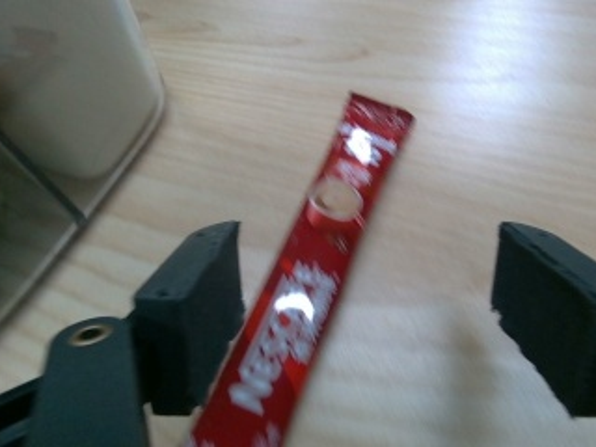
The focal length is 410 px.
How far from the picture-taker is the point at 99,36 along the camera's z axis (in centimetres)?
13.5

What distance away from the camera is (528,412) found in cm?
10.0

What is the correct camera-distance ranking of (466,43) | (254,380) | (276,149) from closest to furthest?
(254,380), (276,149), (466,43)

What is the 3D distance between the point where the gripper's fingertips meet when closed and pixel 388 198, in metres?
0.036

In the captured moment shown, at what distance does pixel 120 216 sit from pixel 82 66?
50 mm

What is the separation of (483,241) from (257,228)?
7.5 centimetres

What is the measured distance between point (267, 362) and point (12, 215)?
10.7cm

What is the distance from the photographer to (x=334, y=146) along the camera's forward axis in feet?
0.484

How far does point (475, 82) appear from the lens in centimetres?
16.7

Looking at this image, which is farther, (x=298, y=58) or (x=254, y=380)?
(x=298, y=58)

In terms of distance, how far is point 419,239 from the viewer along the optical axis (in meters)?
0.131

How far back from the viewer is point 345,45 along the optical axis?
0.189 m

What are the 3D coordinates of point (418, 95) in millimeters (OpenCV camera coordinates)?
(51, -54, 166)

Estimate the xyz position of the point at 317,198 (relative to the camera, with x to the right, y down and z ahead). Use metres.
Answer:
(0.007, -0.008, 0.134)

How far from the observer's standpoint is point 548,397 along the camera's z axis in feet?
0.332

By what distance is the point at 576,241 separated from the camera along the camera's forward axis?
12.3 cm

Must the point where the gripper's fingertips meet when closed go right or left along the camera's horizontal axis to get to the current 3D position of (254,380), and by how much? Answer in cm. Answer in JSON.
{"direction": "left", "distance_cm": 3.0}

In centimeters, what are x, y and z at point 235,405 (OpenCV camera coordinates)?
(-1.5, 4.4, 9.9)

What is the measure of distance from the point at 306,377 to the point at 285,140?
0.299 ft

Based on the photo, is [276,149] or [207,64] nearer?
[276,149]

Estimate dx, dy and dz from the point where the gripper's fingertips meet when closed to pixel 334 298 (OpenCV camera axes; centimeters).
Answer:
(-0.8, 1.5, 0.6)

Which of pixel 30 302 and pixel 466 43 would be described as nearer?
pixel 30 302

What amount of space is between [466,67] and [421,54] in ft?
0.069

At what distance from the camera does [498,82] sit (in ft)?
0.542

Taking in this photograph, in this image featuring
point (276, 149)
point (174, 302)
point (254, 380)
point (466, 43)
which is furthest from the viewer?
point (466, 43)

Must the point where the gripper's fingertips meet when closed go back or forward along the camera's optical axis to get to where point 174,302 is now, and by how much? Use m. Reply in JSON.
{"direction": "back", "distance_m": 0.045}

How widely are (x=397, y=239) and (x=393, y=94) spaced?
71mm
